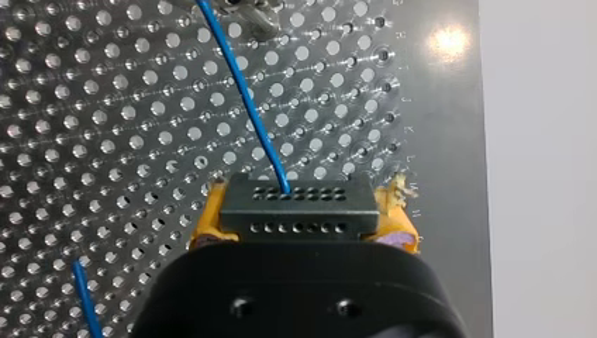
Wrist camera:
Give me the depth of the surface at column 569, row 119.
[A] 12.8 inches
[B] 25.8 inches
[A] 12.8 inches
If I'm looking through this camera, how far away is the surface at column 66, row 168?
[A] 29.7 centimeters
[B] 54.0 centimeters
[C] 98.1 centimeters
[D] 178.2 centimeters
[A] 29.7 centimeters
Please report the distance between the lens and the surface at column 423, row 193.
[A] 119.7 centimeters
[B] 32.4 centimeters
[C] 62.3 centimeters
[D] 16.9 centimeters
[B] 32.4 centimeters
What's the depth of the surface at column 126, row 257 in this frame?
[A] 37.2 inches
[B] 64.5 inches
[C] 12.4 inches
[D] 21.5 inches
[C] 12.4 inches
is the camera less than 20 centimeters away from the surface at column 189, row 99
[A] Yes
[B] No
[B] No
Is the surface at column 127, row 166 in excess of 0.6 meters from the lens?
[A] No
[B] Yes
[A] No
